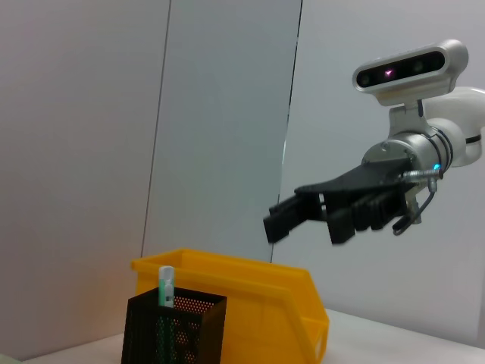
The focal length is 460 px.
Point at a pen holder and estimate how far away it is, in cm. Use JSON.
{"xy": [184, 334], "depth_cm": 39.7}
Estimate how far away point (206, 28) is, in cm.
73.6
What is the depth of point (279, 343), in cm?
48.4
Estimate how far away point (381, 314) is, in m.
0.890
